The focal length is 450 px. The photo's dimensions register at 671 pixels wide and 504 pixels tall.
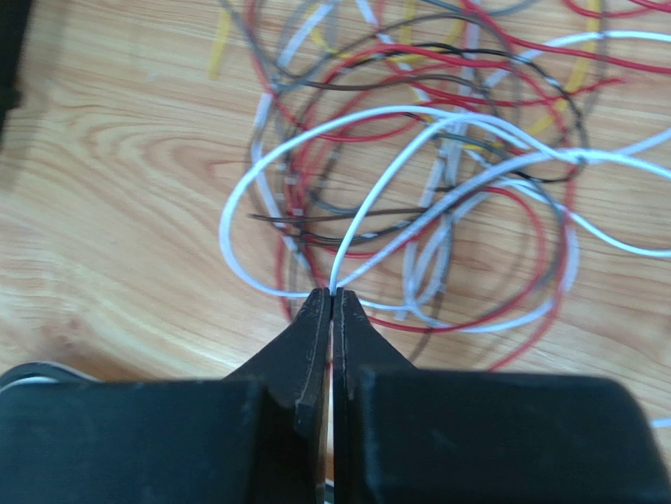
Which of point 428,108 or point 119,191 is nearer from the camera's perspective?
point 428,108

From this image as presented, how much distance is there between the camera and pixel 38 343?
0.765ft

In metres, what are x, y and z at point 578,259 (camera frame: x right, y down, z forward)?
(0.087, 0.003, 0.162)

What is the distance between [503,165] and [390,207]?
0.147 feet

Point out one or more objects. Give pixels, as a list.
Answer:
- thin white cable (393,110)

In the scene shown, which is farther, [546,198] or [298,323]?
[546,198]

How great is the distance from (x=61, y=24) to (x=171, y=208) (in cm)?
12.1

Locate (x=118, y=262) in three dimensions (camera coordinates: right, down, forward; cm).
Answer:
(-10.7, 0.5, 21.9)

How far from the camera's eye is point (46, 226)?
0.233m

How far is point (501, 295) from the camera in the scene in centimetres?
16.9

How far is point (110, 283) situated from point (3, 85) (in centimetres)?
11.9

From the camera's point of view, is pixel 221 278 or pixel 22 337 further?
pixel 22 337

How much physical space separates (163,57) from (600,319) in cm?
21.8

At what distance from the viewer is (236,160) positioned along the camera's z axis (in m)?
0.202

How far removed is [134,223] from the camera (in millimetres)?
217

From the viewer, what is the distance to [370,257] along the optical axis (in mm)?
183

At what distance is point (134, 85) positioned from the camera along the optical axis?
0.716 feet

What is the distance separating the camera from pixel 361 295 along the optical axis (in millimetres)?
184
